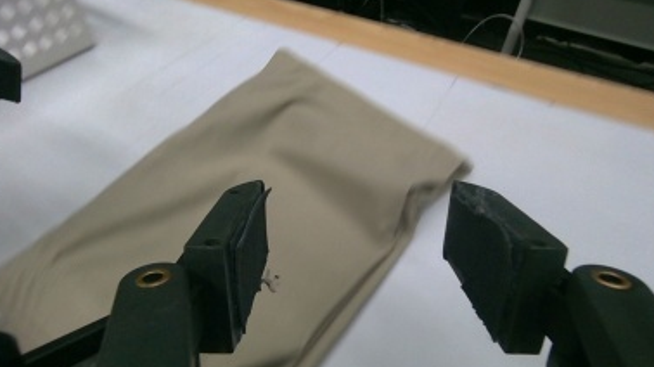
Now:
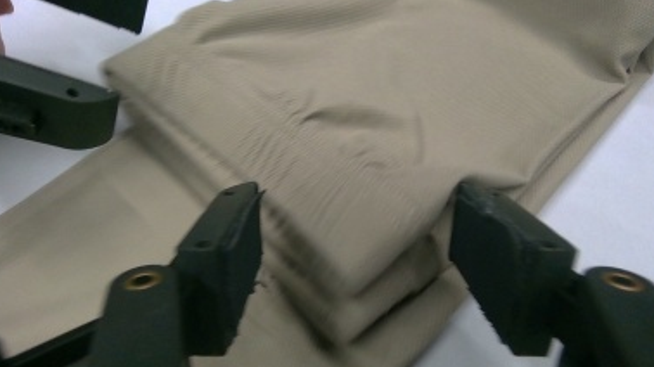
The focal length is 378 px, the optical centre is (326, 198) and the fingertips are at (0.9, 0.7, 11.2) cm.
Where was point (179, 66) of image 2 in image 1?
[32, 291]
